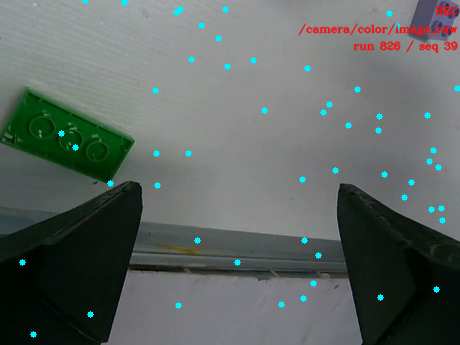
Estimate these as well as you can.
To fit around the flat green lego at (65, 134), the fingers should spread 3.2 centimetres.
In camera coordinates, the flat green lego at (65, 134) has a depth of 20.9 centimetres.
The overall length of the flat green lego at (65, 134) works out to 6.2 centimetres.
